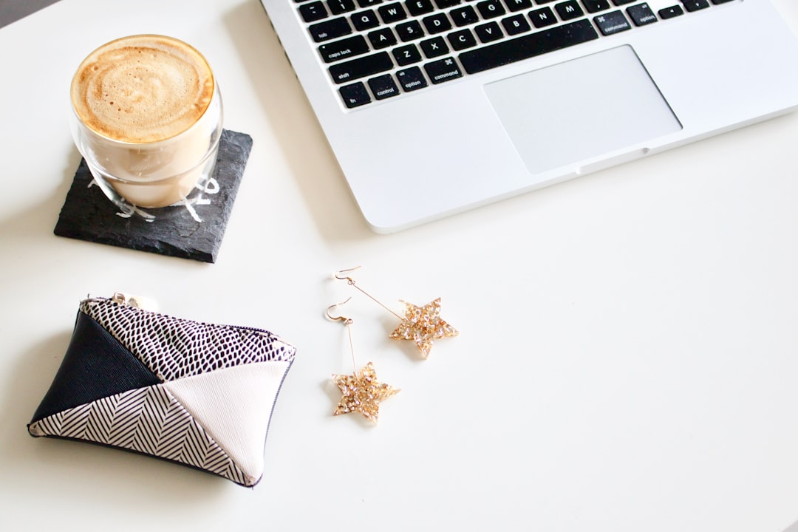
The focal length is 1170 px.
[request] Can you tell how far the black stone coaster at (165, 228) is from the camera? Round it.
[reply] 71 centimetres
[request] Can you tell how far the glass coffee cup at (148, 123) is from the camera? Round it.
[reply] 64 centimetres
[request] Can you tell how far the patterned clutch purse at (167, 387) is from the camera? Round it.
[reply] 63 centimetres
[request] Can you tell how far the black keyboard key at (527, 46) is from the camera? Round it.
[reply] 78 centimetres
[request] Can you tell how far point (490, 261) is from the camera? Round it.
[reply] 72 centimetres
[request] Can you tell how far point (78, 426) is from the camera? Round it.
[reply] 63 centimetres
